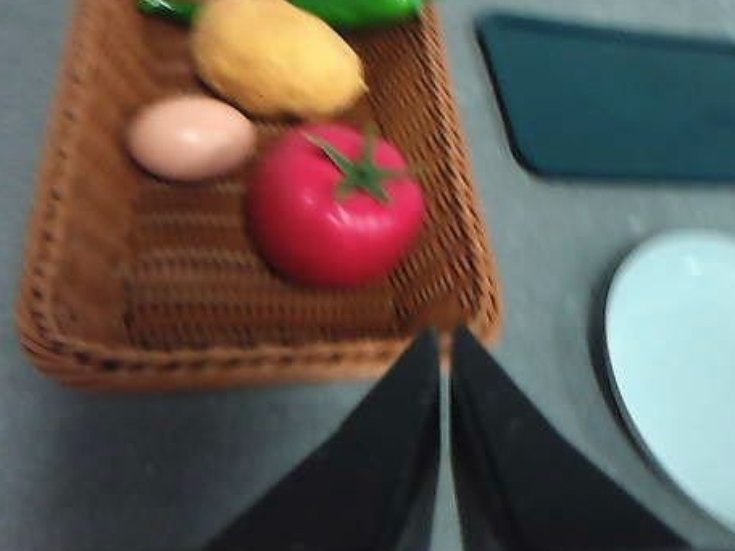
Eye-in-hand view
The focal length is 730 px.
One statement says the basket located at (97,318) is right of the image centre; another says it is left. Which should be accepted, the first or the second?

The second

To fix the centring error on the pale egg located at (187,139), should the camera be rotated right or left?

Left

If you read the photo like a line of Hebrew text, does the basket located at (97,318) come before or after the middle?

After

